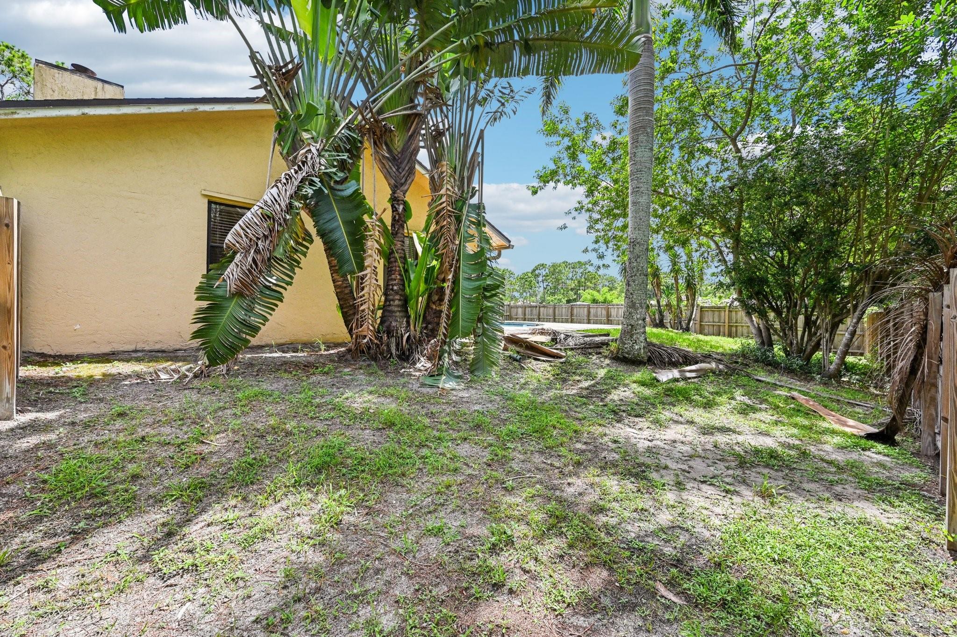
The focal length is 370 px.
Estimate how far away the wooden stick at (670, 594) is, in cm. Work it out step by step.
Opposite edges: (655, 581), (684, 604)
True span ≈ 18.7 cm
Span in the image = √((684 - 655)² + (604 - 581)²) = 37 px
Depth = focal length × true span / span in the image = 370 × 18.7 / 37 = 187.0 cm
